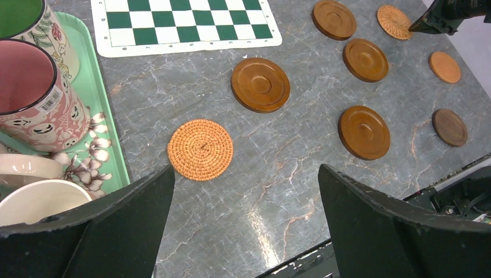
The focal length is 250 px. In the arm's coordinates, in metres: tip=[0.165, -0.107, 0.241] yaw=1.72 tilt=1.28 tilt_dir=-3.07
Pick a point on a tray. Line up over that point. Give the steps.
Tray: pixel (92, 160)
Spot straight below the gripper: (206, 212)
Gap right in the picture ≈ -0.159 m
Gap up in the picture ≈ 0.064 m
Picture right, in the arm's axes = (cos(yaw), sin(yaw)) = (cos(1.72), sin(1.72)) = (-0.149, 0.989)
Picture up, in the arm's axes = (-sin(yaw), cos(yaw)) = (-0.989, -0.149)
Move = gap right × picture right + gap up × picture up = -0.159 × (-0.149, 0.989) + 0.064 × (-0.989, -0.149) = (-0.040, -0.167) m
Goal = tip + move = (0.165, -0.107) + (-0.040, -0.167) = (0.125, -0.274) m
Length of the move = √((-0.040)² + (-0.167)²) = 0.172 m
Lined up before the move (within 0.02 m)? 0.172 ≥ 0.02, so no
